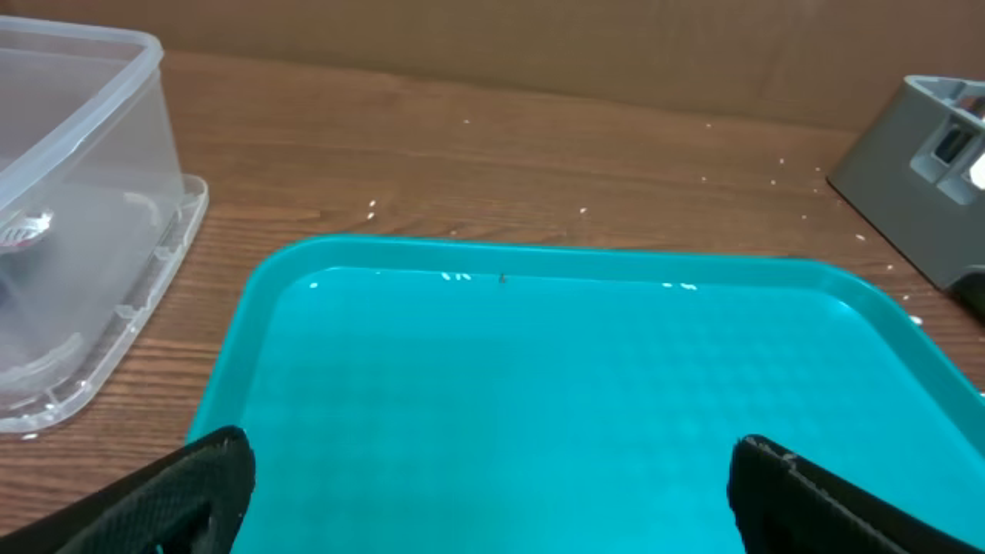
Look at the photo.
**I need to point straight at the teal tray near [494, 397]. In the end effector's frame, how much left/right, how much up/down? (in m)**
right: 0.001 meters; down: 0.094 meters

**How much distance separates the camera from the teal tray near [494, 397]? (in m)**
approximately 0.254 meters

